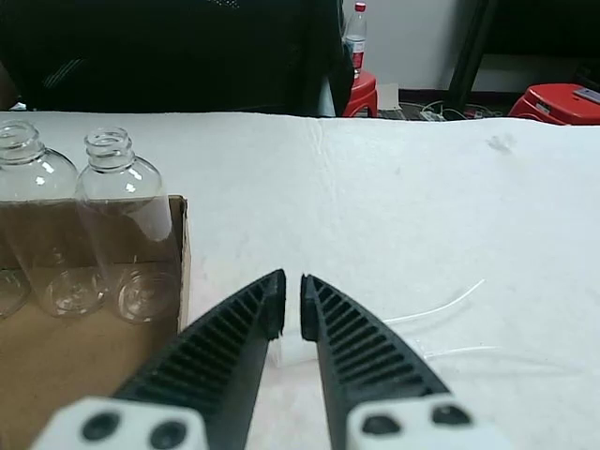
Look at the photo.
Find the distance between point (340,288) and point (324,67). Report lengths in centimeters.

Approximately 43.1 centimeters.

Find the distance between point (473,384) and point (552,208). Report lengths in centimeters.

Approximately 21.2 centimeters.

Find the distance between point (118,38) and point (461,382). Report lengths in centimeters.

Approximately 52.3 centimeters.

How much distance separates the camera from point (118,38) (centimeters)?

Approximately 51.3 centimeters.

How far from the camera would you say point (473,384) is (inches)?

Approximately 9.3 inches.

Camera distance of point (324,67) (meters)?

Approximately 0.618 meters.

